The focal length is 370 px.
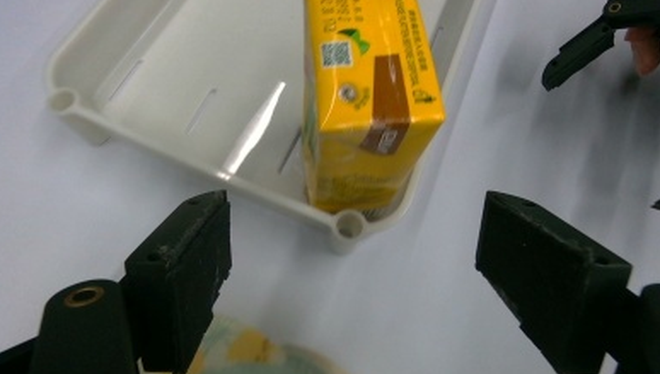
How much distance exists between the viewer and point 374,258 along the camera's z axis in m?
0.208

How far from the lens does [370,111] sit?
0.114 m

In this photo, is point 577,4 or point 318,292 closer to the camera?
point 318,292

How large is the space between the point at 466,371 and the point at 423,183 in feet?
0.342

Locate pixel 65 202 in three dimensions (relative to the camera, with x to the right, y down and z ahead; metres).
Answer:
(-0.151, 0.009, 0.206)

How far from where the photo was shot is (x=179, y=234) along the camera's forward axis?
7.5cm

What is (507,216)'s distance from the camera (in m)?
0.089

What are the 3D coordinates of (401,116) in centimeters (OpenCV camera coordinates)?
(2.2, -2.1, 11.4)

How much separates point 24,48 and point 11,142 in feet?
0.240

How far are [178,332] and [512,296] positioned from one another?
7.4 centimetres

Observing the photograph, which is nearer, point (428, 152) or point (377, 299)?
point (377, 299)

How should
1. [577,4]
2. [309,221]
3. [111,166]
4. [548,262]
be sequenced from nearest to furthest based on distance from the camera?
1. [548,262]
2. [309,221]
3. [111,166]
4. [577,4]

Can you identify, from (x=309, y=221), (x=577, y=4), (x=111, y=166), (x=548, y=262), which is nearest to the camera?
(x=548, y=262)

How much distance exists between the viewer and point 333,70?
118mm

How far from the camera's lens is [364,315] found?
0.197 metres

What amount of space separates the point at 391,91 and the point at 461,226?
128 mm

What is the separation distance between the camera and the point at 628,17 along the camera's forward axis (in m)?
0.196

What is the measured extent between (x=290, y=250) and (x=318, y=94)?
111 mm

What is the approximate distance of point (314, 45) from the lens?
0.400ft

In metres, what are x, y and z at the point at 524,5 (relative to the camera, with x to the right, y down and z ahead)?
(0.145, -0.135, 0.278)

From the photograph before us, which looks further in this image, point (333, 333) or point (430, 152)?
point (430, 152)

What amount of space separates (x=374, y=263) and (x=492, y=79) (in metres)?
0.152

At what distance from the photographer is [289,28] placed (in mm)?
263
